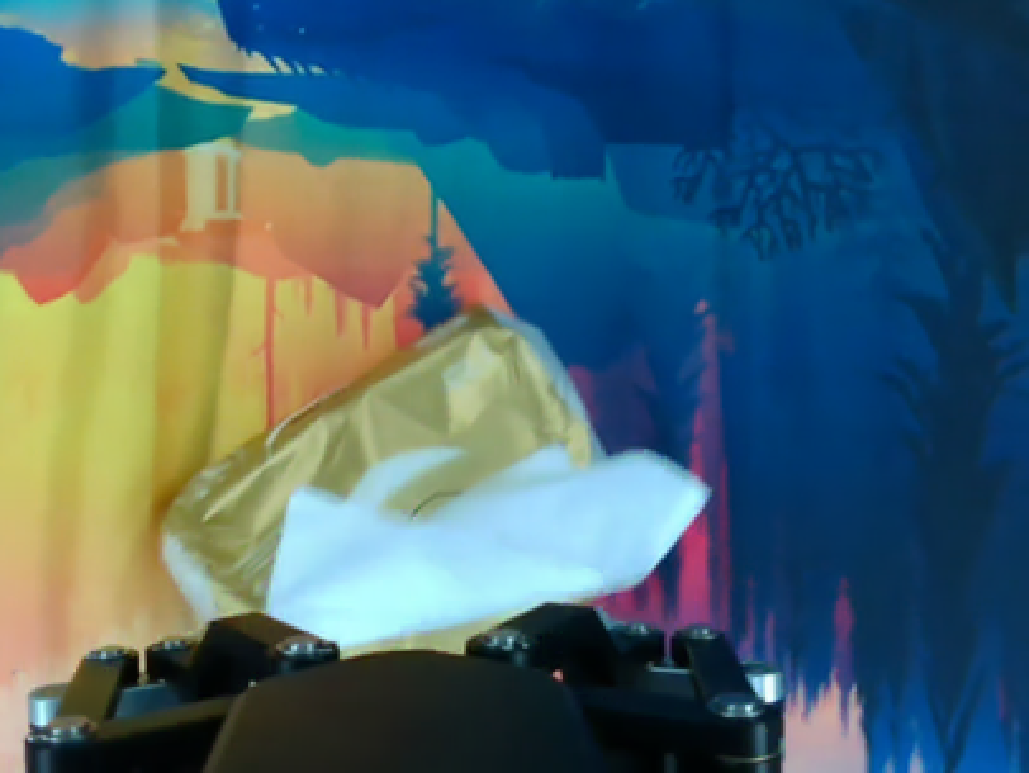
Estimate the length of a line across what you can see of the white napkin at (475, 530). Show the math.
Real size ≈ 12.2 cm
Edges: (274, 573), (701, 483)
Apparent size = √((701 - 274)² + (573 - 483)²) = 436 px
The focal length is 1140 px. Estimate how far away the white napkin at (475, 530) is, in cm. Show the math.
Distance = focal length × real size / apparent size = 1140 × 12.2 / 436 = 31.9 cm
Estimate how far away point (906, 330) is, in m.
0.41
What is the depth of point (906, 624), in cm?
41.2
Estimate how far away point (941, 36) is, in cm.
40.9
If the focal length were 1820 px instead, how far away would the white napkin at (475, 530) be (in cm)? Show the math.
Distance = focal length × real size / apparent size = 1820 × 12.2 / 436 = 50.9 cm
